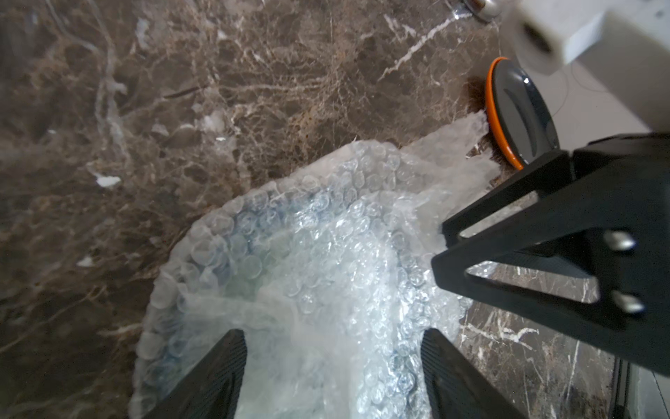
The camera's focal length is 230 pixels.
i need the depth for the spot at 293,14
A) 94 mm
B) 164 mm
B) 164 mm
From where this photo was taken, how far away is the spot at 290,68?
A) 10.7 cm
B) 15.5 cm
B) 15.5 cm
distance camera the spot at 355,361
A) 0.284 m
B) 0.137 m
B) 0.137 m
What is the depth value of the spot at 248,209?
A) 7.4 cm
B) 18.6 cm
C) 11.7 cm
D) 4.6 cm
C) 11.7 cm
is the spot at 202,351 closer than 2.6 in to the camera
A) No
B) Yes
A) No
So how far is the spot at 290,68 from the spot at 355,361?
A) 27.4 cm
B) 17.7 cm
B) 17.7 cm
